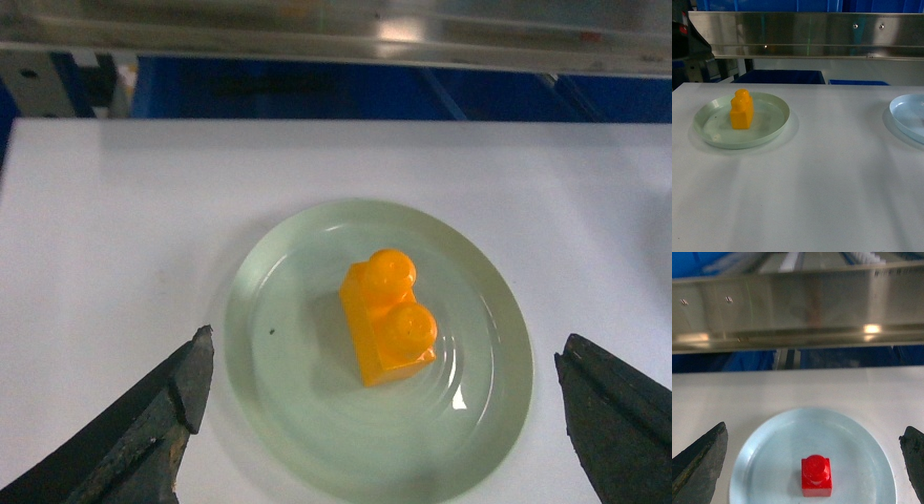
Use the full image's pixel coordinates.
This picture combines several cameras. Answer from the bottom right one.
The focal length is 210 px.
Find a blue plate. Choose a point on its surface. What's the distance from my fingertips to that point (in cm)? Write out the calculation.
Where the fingertips would meet: pixel (813, 429), depth ≈ 10.1 cm
Blue plate: pixel (775, 462), depth ≈ 25.8 cm
Ahead = object depth − fingertip depth = 25.8 − 10.1 = 15.7 cm
Right of the fingertips ≈ -3.3 cm
Down from the fingertips ≈ 7.7 cm
Straight-line distance = √(ahead² + right² + down²) = √(15.7² + (-3.3)² + 7.7²) = 17.8 cm
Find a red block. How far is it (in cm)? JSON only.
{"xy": [816, 476], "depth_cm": 19.7}
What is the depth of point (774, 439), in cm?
27.8
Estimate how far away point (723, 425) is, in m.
0.093
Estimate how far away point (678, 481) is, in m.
0.064
